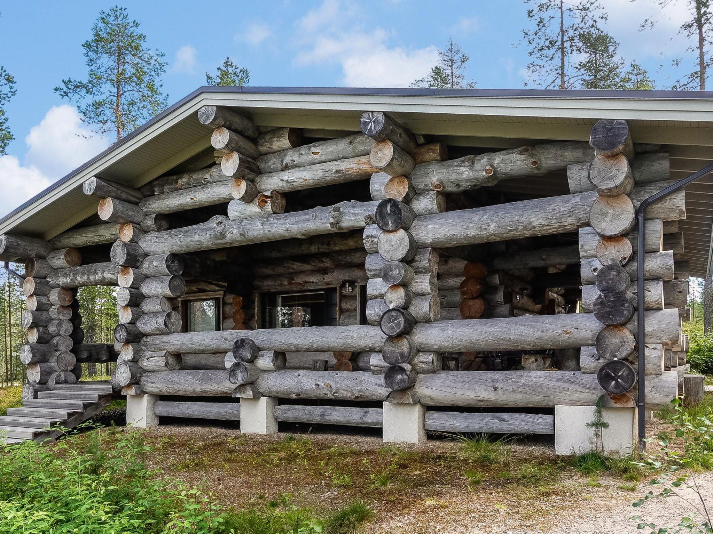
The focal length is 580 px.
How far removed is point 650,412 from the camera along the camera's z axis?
28.4 ft

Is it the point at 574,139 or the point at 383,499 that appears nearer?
the point at 383,499

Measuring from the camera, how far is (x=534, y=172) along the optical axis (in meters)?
7.13

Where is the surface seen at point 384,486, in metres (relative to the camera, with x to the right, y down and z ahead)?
(0.28, 2.20, 5.75)

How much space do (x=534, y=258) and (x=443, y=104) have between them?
4.00m

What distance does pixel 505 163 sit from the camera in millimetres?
7223

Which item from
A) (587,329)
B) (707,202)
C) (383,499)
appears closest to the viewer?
(383,499)

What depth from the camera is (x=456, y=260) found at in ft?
33.3

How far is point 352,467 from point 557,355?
4903 mm

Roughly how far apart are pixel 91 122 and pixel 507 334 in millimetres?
21322

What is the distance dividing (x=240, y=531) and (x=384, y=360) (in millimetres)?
3461

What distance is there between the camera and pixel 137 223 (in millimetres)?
10477

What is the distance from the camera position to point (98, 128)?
23.2 metres

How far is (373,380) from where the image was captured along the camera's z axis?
790 cm

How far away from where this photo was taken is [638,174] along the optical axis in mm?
6629

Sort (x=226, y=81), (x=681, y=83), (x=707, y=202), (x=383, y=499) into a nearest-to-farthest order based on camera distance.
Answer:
1. (x=383, y=499)
2. (x=707, y=202)
3. (x=681, y=83)
4. (x=226, y=81)

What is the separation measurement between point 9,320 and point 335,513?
974 inches

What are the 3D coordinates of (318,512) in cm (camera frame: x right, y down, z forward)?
(-33, 211, 494)

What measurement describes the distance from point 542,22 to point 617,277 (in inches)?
745

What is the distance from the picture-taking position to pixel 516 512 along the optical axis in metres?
4.92

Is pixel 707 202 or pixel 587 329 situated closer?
pixel 587 329

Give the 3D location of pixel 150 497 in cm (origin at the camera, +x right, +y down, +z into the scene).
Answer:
(-162, 181, 453)
